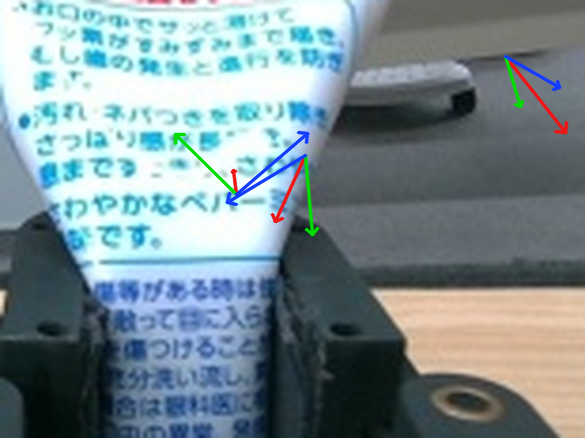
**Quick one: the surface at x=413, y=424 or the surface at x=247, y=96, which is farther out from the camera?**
The surface at x=247, y=96 is farther.

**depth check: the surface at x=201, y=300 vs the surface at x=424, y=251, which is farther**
The surface at x=424, y=251 is further.

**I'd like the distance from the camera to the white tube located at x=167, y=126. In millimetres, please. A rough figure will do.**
I'd say 90 millimetres.

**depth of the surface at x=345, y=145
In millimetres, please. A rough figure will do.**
Its depth is about 1921 millimetres.

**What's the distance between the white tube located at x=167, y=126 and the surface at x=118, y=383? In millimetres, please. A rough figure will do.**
Looks like 29 millimetres.

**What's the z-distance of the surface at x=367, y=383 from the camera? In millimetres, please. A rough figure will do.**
It's roughly 79 millimetres from the lens.

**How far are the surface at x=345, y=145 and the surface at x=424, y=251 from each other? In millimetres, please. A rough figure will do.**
About 465 millimetres.

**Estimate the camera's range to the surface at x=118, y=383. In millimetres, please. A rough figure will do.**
Somewhere near 86 millimetres.

